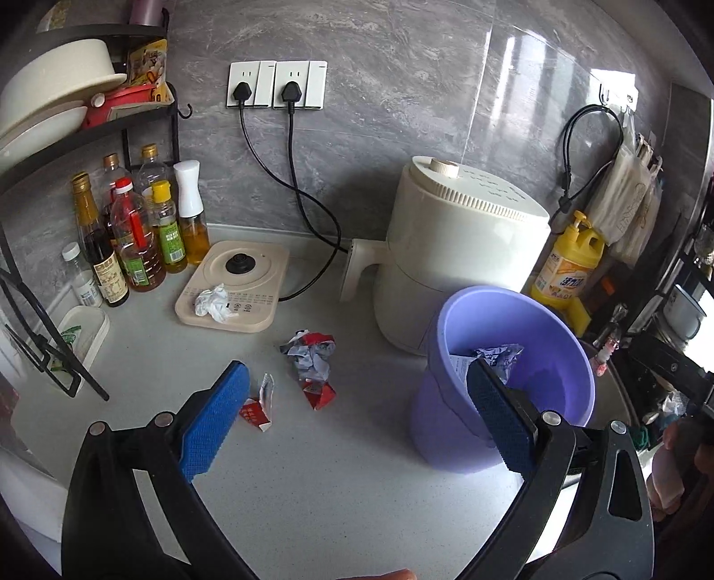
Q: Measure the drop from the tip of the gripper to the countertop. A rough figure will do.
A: The drop is 9 in.
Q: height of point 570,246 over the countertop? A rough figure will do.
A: Its height is 7 in.
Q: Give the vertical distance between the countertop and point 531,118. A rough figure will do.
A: It's 15 in up.
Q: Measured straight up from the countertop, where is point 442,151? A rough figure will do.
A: It's 10 in up.
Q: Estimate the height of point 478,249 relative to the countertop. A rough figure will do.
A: It's 8 in up.
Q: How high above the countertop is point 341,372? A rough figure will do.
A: Its height is 0 in.
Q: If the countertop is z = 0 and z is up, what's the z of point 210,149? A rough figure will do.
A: It's 9 in up.
